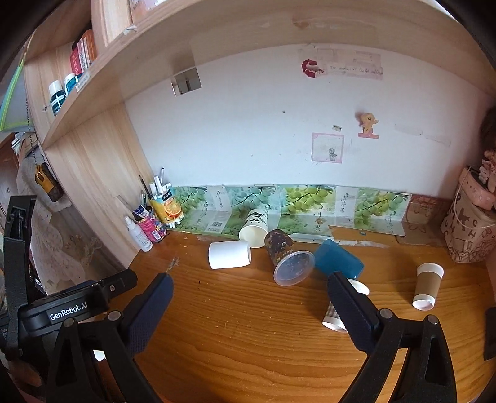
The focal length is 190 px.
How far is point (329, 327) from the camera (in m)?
0.293
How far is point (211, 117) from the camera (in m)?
0.406
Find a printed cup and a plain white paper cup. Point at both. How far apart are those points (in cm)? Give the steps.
Printed cup: pixel (333, 322), depth ≈ 26.0 cm
Plain white paper cup: pixel (231, 254), depth ≈ 41.8 cm
Difference in the image plane ≈ 20.1 cm
Depth difference = 41.8 − 26.0 = 15.8 cm
Total distance = √(difference in the image plane² + depth difference²) = √(20.1² + 15.8²) = 25.6 cm
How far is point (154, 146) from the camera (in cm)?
51.0
